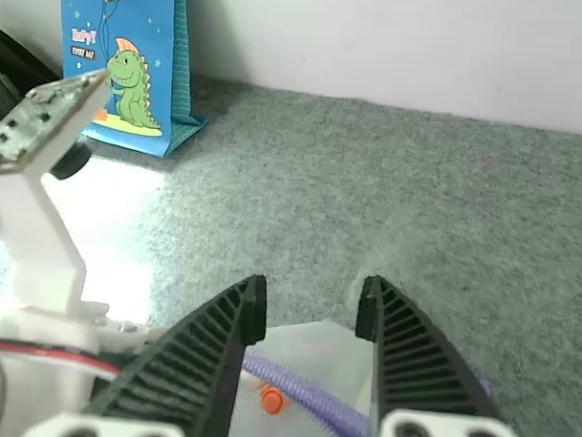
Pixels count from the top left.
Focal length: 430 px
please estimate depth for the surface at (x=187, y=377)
8.8 centimetres
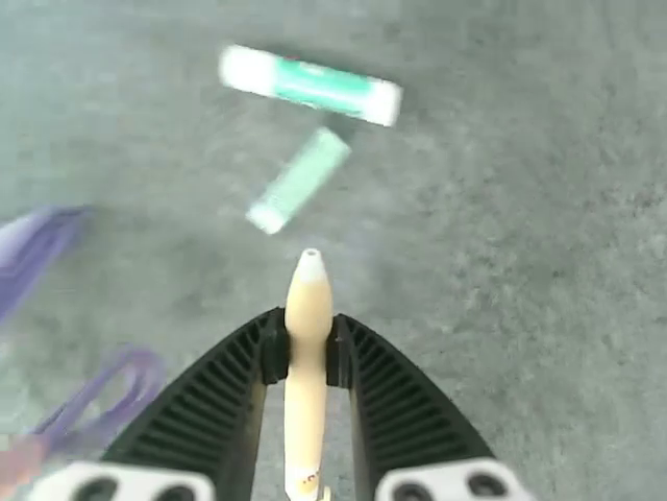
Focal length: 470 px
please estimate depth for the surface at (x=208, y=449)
8.2 centimetres
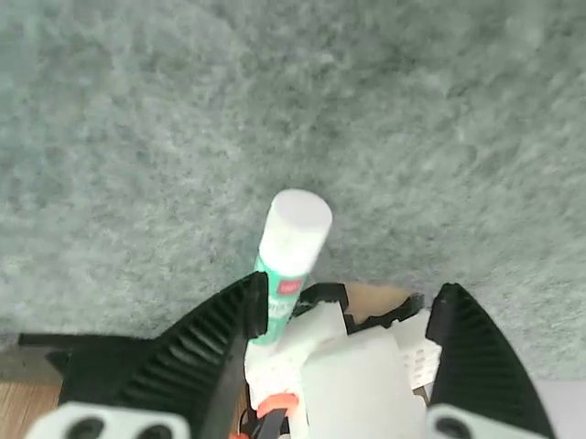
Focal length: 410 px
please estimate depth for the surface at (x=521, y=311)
21.1 centimetres
